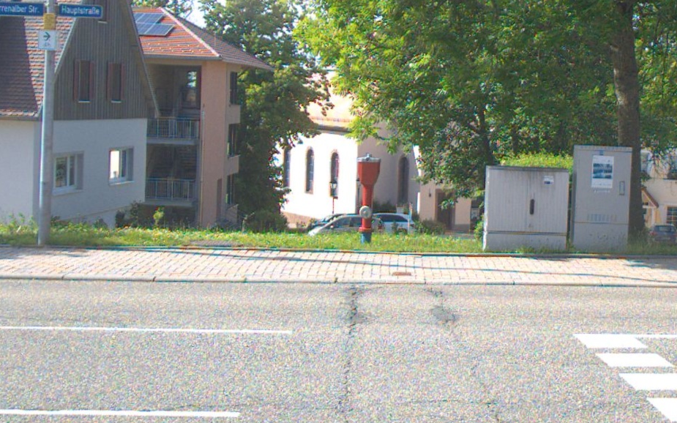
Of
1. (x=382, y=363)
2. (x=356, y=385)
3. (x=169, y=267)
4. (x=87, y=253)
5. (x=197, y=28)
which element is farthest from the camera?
(x=197, y=28)

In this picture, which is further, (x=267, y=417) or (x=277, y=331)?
(x=277, y=331)

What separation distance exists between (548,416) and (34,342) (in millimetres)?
4304

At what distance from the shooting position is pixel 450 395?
7.51 metres

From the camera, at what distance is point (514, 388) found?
7.71 meters

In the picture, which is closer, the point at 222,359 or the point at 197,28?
the point at 222,359

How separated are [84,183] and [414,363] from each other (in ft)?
119

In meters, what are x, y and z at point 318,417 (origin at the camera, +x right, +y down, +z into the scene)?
(-0.11, 1.14, 6.96)

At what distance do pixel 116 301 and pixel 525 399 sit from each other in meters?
5.52

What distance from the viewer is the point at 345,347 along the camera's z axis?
362 inches

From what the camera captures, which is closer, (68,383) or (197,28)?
(68,383)

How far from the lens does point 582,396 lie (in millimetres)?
7507

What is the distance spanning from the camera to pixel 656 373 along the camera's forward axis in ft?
26.8

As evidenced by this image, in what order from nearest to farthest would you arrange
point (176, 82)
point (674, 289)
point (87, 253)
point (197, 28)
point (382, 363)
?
1. point (382, 363)
2. point (674, 289)
3. point (87, 253)
4. point (176, 82)
5. point (197, 28)

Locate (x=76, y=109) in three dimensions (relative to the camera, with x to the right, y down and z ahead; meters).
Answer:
(-9.09, -3.41, 42.31)

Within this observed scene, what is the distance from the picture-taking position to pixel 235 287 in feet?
42.3

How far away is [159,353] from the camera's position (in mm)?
9012

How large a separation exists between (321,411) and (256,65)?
6764 cm

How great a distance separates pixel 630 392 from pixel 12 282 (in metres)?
7.88

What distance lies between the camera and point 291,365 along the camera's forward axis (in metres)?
8.50

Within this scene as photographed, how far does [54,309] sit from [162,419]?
15.2ft

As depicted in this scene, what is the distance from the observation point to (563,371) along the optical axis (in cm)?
837

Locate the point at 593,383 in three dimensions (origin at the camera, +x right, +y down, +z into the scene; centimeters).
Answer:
(172, 112, 794)
